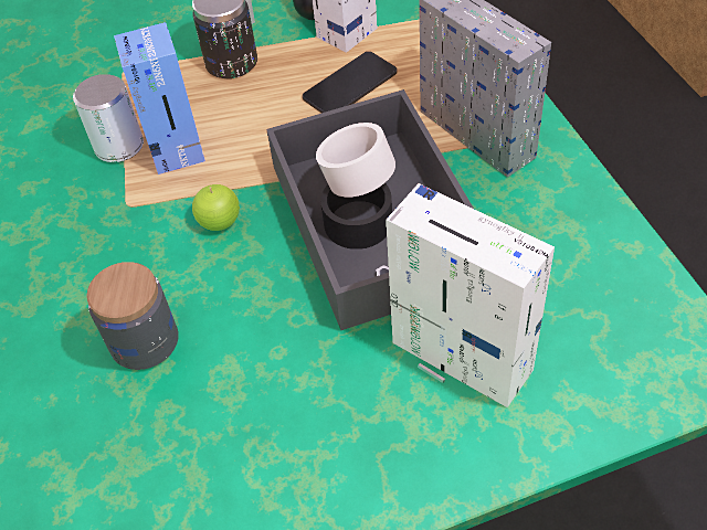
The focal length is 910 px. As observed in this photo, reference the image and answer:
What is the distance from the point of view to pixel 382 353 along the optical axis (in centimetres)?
109.2

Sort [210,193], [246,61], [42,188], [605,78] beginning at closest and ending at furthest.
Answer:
[210,193] < [42,188] < [246,61] < [605,78]

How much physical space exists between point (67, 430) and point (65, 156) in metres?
0.46

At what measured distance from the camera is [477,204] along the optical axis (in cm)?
122.8

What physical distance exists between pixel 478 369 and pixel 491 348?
0.181ft

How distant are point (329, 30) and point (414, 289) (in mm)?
607

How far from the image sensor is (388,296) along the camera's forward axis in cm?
109.3

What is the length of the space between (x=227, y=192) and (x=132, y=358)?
260mm

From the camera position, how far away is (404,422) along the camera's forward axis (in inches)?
40.71

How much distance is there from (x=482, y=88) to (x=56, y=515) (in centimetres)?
73.1

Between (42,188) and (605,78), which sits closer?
(42,188)

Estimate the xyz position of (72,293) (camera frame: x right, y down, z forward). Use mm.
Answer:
(-367, 37, 1180)

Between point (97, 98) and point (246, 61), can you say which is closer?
point (97, 98)

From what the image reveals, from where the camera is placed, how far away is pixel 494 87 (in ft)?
3.81

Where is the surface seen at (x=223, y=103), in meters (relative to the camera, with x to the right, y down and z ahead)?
(-0.198, -0.247, 1.385)

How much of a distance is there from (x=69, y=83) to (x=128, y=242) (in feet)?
1.21

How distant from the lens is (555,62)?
91.51 inches

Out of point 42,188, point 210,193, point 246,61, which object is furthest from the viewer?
point 246,61

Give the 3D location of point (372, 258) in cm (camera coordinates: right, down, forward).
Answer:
(2.5, -0.8, 117.6)

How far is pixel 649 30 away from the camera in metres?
2.32

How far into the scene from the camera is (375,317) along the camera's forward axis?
111.7cm

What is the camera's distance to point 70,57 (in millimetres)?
1482

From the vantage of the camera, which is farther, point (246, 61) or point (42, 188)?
point (246, 61)
